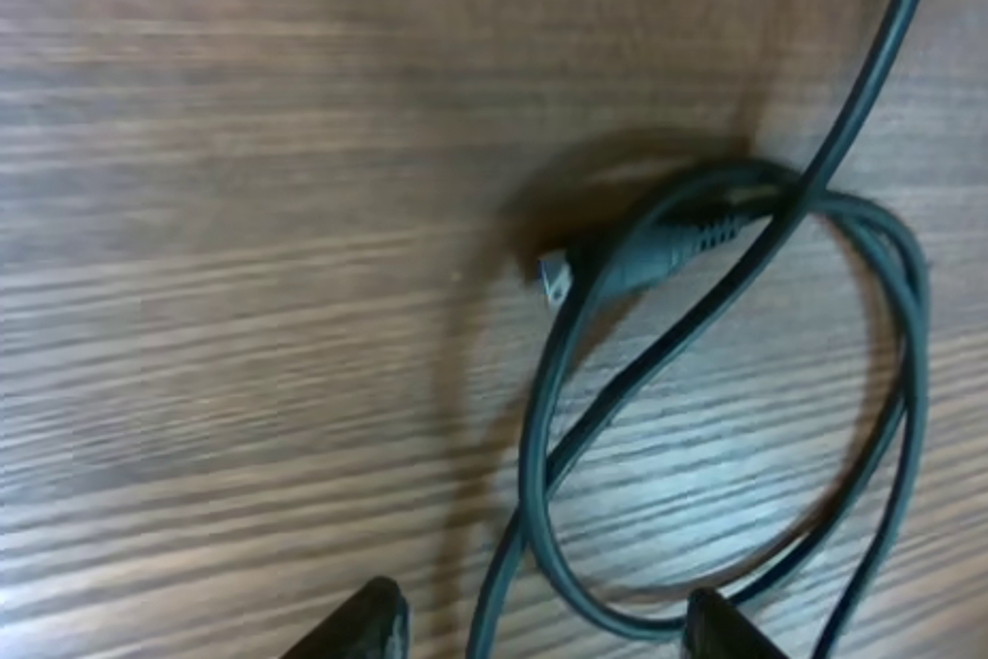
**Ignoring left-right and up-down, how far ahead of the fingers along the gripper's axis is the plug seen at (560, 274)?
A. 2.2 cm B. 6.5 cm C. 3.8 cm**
B

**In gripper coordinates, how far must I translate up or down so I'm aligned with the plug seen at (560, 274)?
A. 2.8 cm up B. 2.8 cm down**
A

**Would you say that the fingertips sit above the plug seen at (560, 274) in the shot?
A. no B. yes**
A

